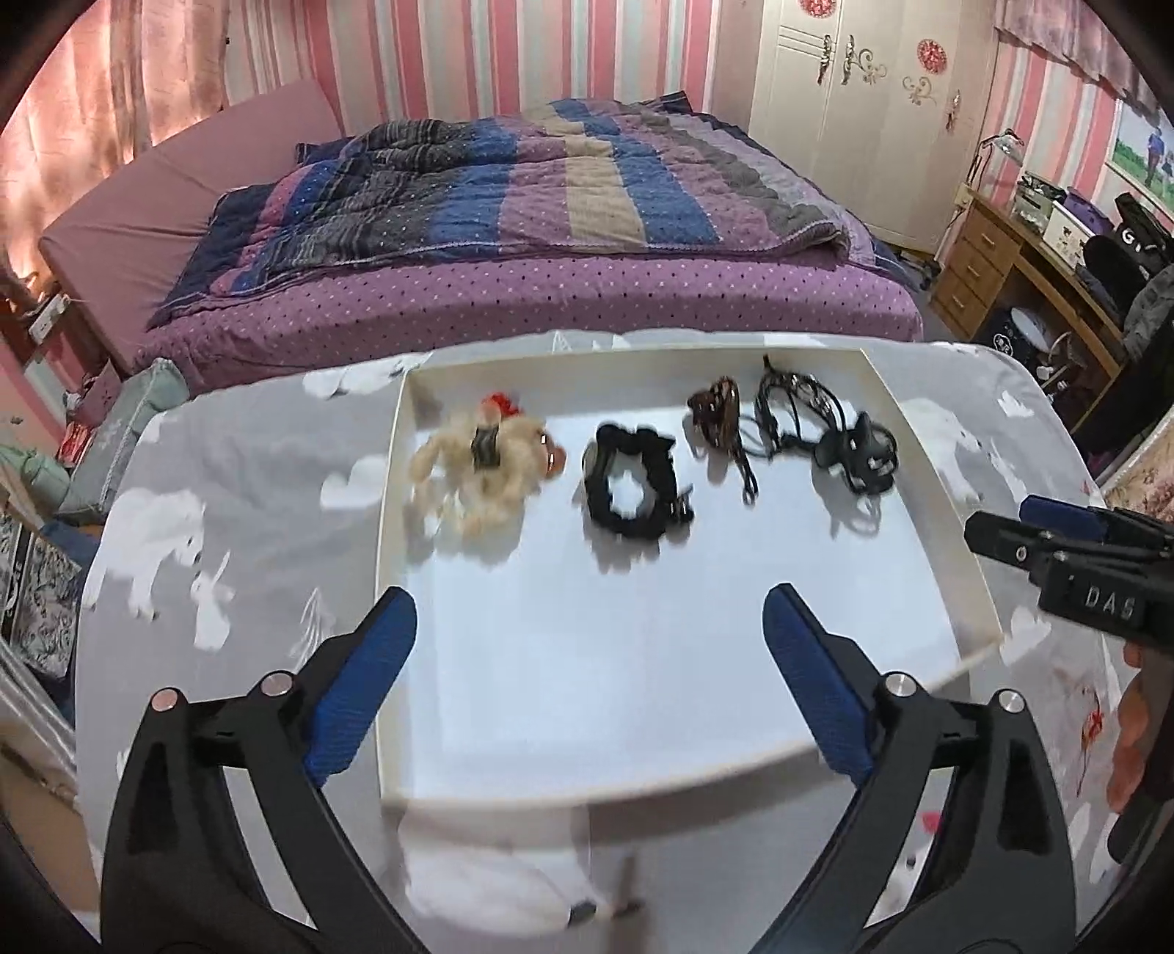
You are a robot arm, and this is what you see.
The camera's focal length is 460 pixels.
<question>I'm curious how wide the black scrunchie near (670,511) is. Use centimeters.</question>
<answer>Close to 5.0 cm.</answer>
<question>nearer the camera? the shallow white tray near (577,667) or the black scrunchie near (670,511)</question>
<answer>the shallow white tray</answer>
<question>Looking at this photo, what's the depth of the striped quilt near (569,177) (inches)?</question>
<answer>The camera is 42.9 in from the striped quilt near (569,177).</answer>
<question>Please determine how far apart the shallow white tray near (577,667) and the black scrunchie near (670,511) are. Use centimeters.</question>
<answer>About 9.4 cm.</answer>
